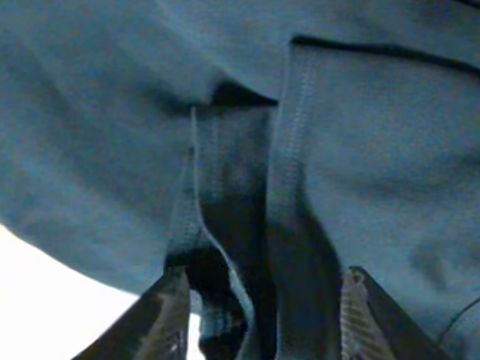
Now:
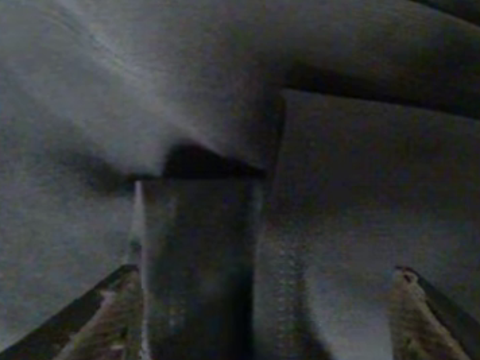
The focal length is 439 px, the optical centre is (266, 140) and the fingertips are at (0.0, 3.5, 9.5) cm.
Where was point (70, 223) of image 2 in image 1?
[151, 134]
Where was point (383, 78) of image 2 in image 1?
[365, 35]
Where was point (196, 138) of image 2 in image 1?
[231, 78]
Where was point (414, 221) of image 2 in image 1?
[378, 137]
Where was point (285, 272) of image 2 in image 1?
[290, 168]
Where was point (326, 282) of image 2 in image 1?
[319, 176]
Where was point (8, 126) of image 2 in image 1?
[109, 71]
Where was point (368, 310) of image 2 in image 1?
[346, 196]
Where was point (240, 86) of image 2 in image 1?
[259, 42]
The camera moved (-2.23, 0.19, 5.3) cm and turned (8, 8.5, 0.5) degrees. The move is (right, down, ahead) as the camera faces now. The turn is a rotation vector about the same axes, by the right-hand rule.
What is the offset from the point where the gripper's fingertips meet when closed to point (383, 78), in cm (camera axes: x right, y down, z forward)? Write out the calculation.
Same point in image 1: (365, 35)
Lens distortion: small
Without the rotation = (365, 35) rotated by (-8, -8.5, -0.5) degrees = (296, 99)
Disparity in x = 296 - 383 = -87 px
Pixels from centre = 296 - 266 = 30 px
Depth = (focal length · move right - pixels from centre · move ahead) / disparity = (439 · (-2.23) - 30 · 5.3) / (-87) = (-978.97 - 159) / (-87) = -1137.97 / (-87) = 13.1 cm
Right of the camera = (x - centre x) · depth / focal length = (383 - 266) · 13.1 / 439 = 3.5 cm
Down from the camera = (y - centre y) · depth / focal length = (78 - 140) · 13.1 / 439 = -1.9 cm
Offset = (right, down, depth) - fingertips = (3.5, -1.9, 13.1) - (0.0, 3.5, 9.5) = (3.5, -5.4, 3.6) cm
Would the fingertips close on that exact spot? no
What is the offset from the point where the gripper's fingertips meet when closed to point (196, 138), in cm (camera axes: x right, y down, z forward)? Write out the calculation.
Same point in image 1: (231, 78)
Lens distortion: small
Without the rotation = (231, 78) rotated by (-8, -8.5, -0.5) degrees = (164, 140)
Disparity in x = 164 - 196 = -32 px
Pixels from centre = 164 - 266 = -102 px
Depth = (focal length · move right - pixels from centre · move ahead) / disparity = (439 · (-2.23) - (-102) · 5.3) / (-32) = (-978.97 - (-540.6)) / (-32) = -438.37 / (-32) = 13.7 cm
Right of the camera = (x - centre x) · depth / focal length = (196 - 266) · 13.7 / 439 = -2.2 cm
Down from the camera = (y - centre y) · depth / focal length = (138 - 140) · 13.7 / 439 = -0.1 cm
Offset = (right, down, depth) - fingertips = (-2.2, -0.1, 13.7) - (0.0, 3.5, 9.5) = (-2.2, -3.6, 4.2) cm
Would the fingertips close on that exact spot? no
